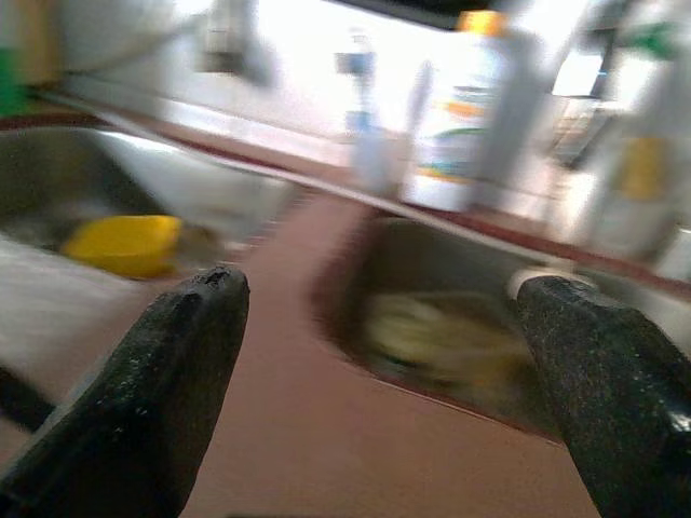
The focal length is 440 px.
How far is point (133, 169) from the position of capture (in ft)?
2.08

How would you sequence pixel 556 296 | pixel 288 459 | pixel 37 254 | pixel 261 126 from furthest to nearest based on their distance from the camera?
pixel 261 126, pixel 37 254, pixel 288 459, pixel 556 296

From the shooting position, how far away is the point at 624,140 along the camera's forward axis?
1.511 feet

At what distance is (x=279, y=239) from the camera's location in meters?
0.40

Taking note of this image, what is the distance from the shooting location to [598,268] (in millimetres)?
504

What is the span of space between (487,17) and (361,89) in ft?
0.51

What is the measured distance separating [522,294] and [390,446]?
0.14 meters

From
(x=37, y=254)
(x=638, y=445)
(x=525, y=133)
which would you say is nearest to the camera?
(x=638, y=445)

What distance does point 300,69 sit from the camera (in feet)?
1.97

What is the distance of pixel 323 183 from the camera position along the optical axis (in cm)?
53.7

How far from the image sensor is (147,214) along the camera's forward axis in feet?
2.15

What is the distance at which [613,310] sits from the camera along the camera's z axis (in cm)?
7.7

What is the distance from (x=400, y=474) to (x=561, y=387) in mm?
141

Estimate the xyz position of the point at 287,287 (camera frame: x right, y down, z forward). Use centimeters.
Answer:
(-4.3, 2.7, 33.1)

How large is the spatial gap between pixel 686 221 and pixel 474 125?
263 millimetres

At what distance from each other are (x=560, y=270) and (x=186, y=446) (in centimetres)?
52.0

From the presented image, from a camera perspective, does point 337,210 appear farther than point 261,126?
No

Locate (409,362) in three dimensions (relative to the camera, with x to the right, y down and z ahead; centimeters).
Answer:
(5.2, 8.7, 34.6)

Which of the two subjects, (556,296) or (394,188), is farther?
(394,188)

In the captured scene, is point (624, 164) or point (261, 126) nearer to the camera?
point (624, 164)

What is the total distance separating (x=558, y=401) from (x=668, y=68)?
1.817 feet

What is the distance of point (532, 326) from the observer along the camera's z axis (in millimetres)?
97

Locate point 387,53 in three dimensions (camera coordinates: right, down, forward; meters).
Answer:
(0.055, -0.256, 0.559)
